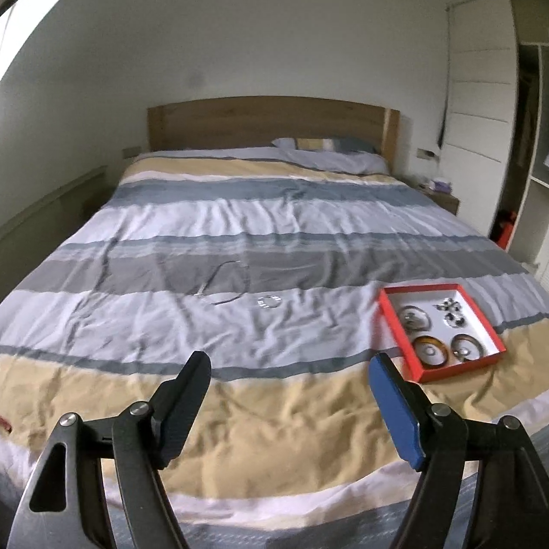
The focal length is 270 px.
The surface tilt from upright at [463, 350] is 90°.
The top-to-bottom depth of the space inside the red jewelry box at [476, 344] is 32 mm.
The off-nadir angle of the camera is 56°.
